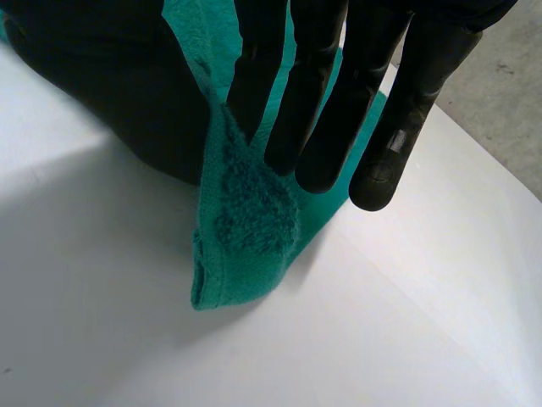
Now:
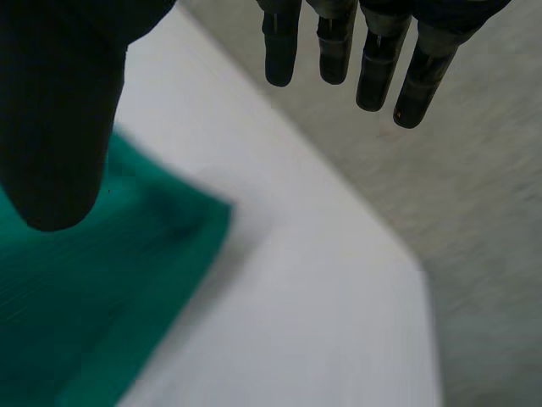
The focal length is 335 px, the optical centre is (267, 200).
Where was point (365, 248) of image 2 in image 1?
[491, 178]
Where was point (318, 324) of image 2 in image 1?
[480, 224]
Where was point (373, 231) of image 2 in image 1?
[493, 167]
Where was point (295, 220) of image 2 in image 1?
[432, 144]
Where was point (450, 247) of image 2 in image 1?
out of view
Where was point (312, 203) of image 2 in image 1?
[439, 135]
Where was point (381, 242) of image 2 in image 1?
[502, 177]
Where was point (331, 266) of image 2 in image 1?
[472, 185]
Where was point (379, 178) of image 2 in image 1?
[494, 116]
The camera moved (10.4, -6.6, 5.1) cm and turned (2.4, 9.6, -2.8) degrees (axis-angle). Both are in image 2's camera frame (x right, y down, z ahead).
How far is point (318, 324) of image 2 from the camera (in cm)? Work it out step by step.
In image 1: (480, 224)
Lens distortion: small
With the camera's turn undone = (480, 224) rotated by (-2.4, -9.6, 2.8) degrees = (407, 244)
Shift in x = 407 - 318 = 89 px
Pixels from centre = 407 - 267 = 140 px
Depth = (focal length * move right - pixels from centre * move ahead) / shift = (335 * 10.4 - 140 * 5.1) / 89 = (3484 - 714) / 89 = 2770 / 89 = 31.1 cm
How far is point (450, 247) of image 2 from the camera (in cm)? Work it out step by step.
In image 1: out of view, so can't triangulate
Estimated depth: about 60.1 cm
